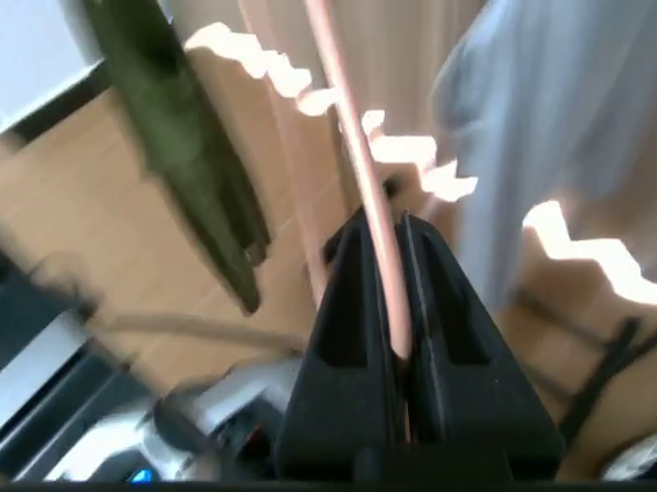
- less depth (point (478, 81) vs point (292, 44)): point (478, 81)
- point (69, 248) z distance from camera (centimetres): 150.0
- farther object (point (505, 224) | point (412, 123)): point (412, 123)
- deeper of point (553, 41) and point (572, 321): point (572, 321)
